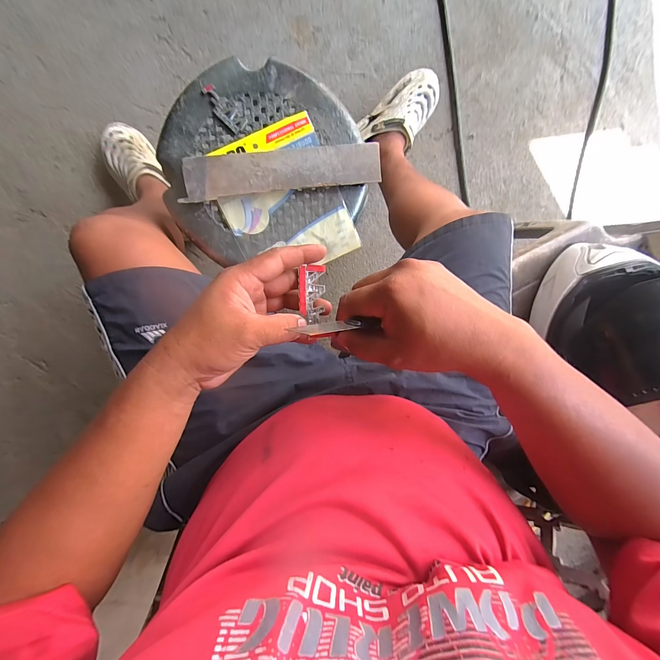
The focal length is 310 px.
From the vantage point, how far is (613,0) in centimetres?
86.4

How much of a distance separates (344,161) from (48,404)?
112.3 centimetres

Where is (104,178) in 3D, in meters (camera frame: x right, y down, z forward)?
(-0.621, -0.416, 0.850)

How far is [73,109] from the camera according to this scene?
0.81m

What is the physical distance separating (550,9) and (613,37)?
0.20 m

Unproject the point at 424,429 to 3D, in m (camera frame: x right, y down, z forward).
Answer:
(0.096, 0.101, 0.313)

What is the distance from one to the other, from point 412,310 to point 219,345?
15.3 cm

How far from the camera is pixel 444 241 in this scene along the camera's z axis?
47.0 centimetres

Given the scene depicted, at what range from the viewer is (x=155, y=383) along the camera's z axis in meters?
0.24

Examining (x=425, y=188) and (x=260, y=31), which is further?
(x=260, y=31)

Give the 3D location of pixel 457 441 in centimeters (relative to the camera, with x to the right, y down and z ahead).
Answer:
(13.2, 11.6, 32.0)

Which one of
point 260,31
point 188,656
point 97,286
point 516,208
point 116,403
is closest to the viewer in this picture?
point 188,656

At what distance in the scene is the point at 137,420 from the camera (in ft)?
0.81

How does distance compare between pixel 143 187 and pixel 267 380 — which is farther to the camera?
pixel 143 187

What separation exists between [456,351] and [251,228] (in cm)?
37.9

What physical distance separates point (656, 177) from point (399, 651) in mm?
1414

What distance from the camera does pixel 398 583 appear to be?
0.22 metres

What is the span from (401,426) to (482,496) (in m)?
0.09

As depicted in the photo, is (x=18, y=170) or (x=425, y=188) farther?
(x=18, y=170)

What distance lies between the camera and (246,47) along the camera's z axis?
81.6cm

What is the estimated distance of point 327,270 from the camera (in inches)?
36.69

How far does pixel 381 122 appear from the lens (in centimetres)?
76.3

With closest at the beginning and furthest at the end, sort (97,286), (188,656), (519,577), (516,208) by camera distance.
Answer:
(188,656) → (519,577) → (97,286) → (516,208)
